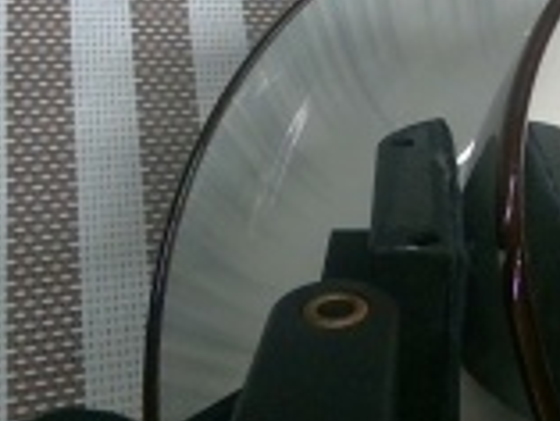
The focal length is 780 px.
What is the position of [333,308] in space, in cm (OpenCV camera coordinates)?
(0.5, 0.9, 7.4)

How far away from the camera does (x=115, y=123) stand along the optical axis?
15.3cm

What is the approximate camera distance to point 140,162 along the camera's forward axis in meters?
0.15

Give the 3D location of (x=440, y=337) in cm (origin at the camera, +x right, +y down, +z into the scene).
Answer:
(1.6, 1.3, 7.7)

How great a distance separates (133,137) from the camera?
0.15 metres

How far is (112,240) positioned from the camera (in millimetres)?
145

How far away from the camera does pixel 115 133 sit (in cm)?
15.2

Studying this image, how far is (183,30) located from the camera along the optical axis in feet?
0.53

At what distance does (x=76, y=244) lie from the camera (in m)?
0.14

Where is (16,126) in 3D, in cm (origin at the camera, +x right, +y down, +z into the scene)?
(-4.7, -1.6, 15.1)

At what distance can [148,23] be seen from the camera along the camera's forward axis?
16.2 cm

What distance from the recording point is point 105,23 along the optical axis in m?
0.16

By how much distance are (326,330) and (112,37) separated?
0.353 ft
